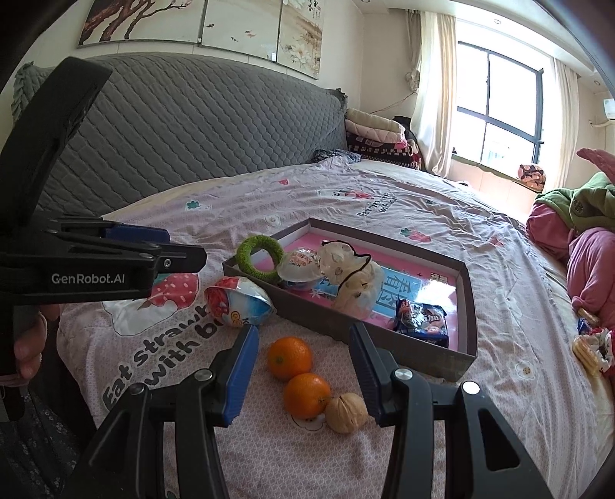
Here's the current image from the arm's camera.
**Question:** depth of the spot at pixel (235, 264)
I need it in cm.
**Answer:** Its depth is about 30.2 cm.

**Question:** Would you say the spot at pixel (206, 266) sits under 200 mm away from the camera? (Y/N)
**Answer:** N

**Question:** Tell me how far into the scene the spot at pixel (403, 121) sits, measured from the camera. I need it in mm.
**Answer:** The spot at pixel (403, 121) sits about 2124 mm away.

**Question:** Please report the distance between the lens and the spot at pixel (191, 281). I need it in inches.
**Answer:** Estimated at 11.1 in.

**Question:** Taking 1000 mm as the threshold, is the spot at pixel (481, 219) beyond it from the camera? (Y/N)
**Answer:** N

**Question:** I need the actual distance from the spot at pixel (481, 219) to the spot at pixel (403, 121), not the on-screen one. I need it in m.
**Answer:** Around 2.177 m, point to point.

